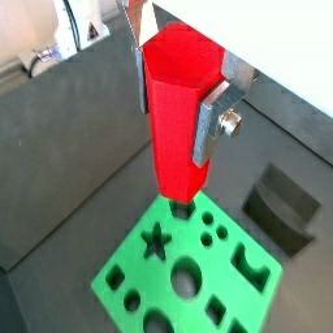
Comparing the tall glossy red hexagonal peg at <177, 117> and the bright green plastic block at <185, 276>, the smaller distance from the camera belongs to the tall glossy red hexagonal peg.
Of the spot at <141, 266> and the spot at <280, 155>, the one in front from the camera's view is the spot at <141, 266>.
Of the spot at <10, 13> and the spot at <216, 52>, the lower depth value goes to the spot at <216, 52>.
